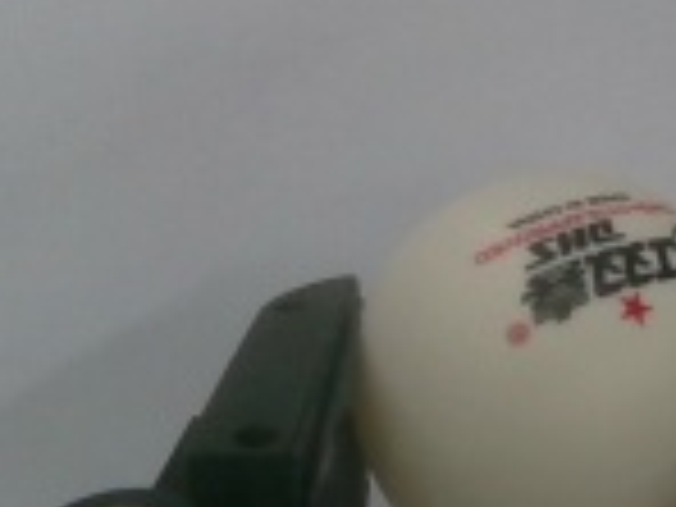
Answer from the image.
Question: closer one? the spot at pixel (303, 84) / the spot at pixel (102, 294)
Tell me briefly.
Answer: Closer: the spot at pixel (102, 294)

Question: Need the farther of the spot at pixel (157, 253) and the spot at pixel (472, 25) from the camera. Tell me briefly.
Answer: The more distant is the spot at pixel (472, 25).

Question: What's the distance from my viewpoint to the spot at pixel (326, 125)? Tell me briefly.
Answer: Roughly 16.7 cm.

Question: Quick one: depth of the spot at pixel (216, 253)? Tell me briefly.
Answer: Estimated at 15.2 cm.

Question: i need the depth for the spot at pixel (577, 116)
Tell me briefly.
Answer: 17.3 cm, roughly.

